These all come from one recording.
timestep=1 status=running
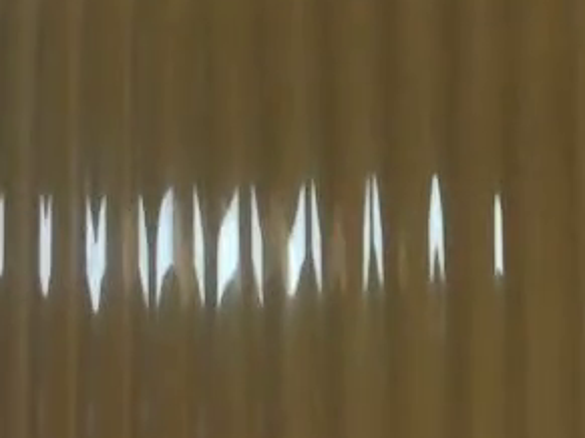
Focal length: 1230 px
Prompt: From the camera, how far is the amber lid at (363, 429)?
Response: 15.5 centimetres.

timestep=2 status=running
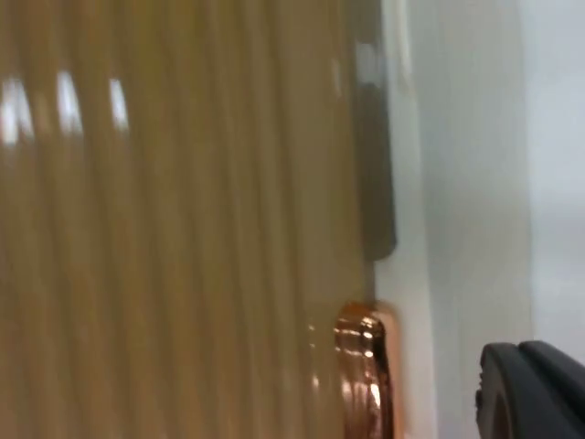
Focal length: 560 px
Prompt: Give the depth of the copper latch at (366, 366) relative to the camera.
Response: 14.0 centimetres.

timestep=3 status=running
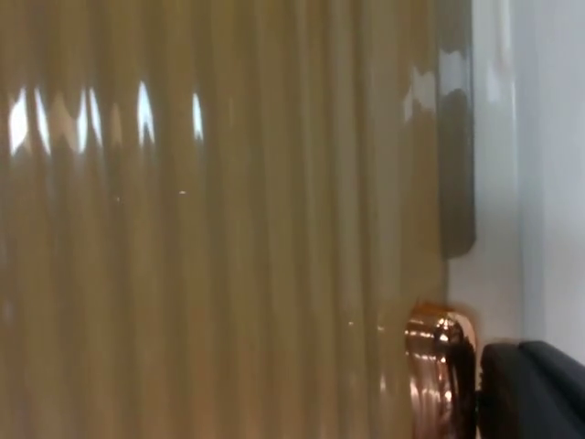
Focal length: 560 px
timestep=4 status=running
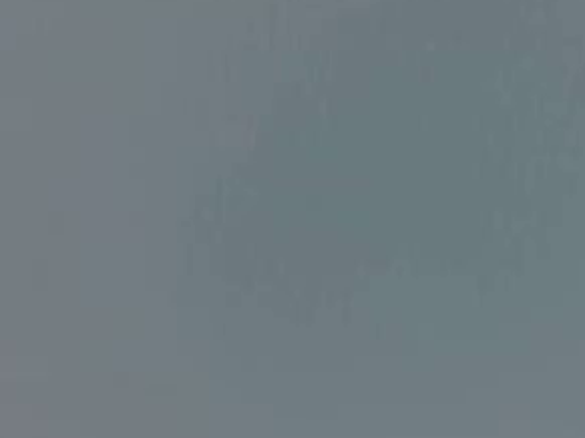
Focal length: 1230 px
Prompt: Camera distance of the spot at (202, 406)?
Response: 48.2 centimetres.

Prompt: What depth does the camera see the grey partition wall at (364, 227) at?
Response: 46.1 centimetres.

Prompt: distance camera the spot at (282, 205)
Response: 45.9 centimetres.

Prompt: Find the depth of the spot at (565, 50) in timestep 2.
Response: 22.4 centimetres.

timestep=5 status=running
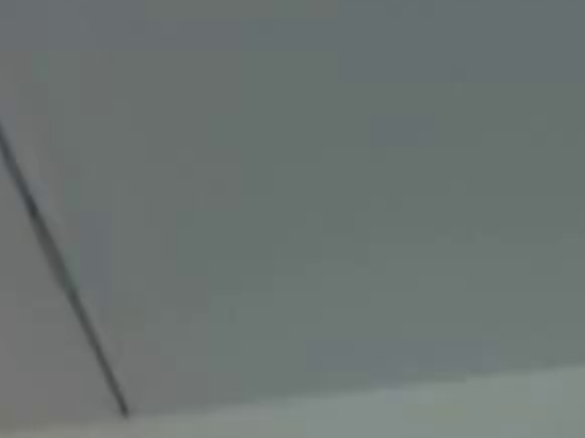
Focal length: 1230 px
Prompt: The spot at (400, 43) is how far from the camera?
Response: 46.6 centimetres.

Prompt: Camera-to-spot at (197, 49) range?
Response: 46.6 centimetres.

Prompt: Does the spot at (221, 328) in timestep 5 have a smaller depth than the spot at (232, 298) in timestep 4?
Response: Nope.

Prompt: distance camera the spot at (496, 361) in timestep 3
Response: 12.1 centimetres.

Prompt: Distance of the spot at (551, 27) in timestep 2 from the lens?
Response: 22.6 centimetres.

